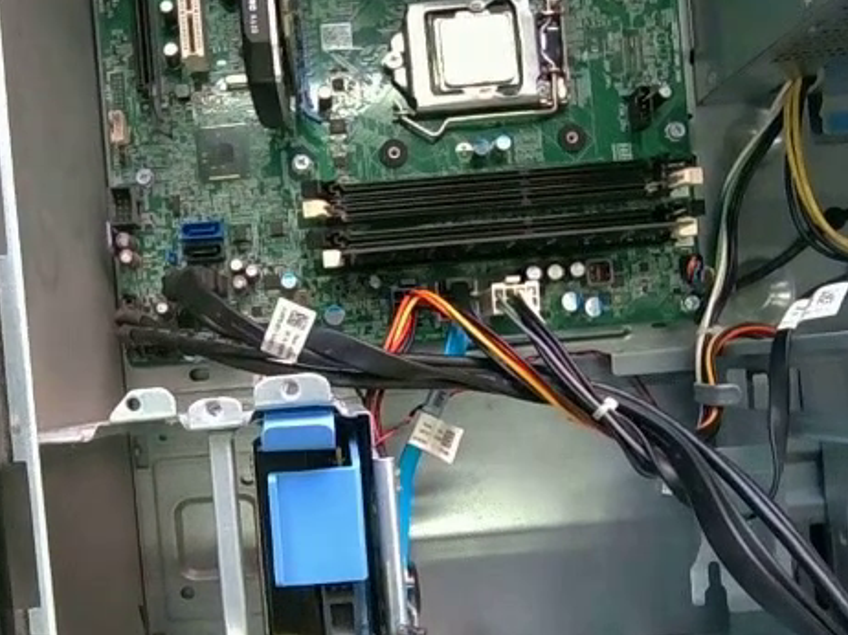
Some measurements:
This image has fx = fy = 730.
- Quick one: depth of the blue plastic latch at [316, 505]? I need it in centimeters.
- 16 centimeters
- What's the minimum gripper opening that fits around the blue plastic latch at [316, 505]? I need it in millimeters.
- 21 millimeters
